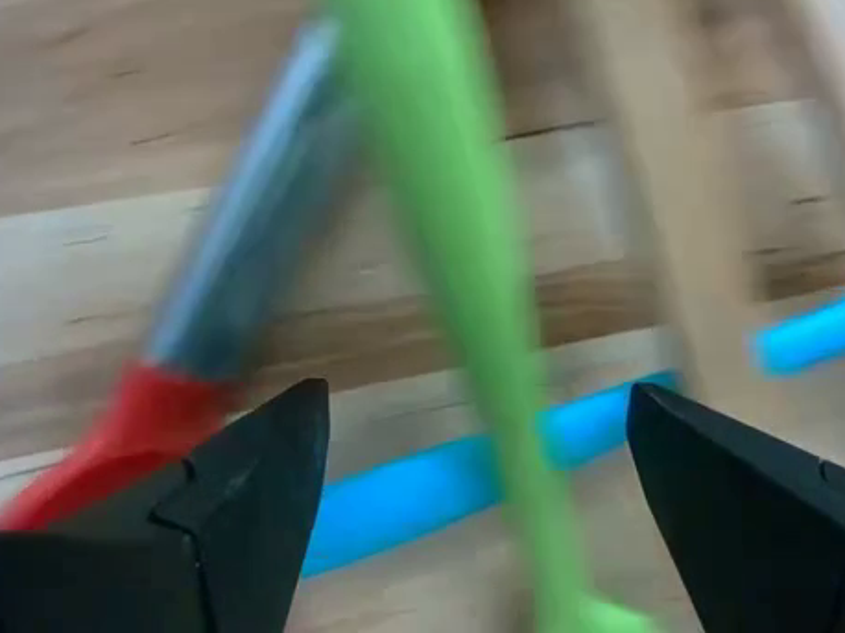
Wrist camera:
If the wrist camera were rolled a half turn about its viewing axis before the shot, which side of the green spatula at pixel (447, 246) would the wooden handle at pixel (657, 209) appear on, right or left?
left

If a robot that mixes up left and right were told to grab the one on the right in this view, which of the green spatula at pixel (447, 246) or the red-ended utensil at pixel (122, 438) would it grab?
the red-ended utensil

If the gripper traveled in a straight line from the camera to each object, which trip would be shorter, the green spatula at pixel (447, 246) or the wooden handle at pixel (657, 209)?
the green spatula

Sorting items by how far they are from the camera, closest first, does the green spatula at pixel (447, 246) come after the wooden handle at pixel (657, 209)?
no

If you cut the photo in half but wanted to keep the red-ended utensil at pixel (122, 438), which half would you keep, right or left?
left

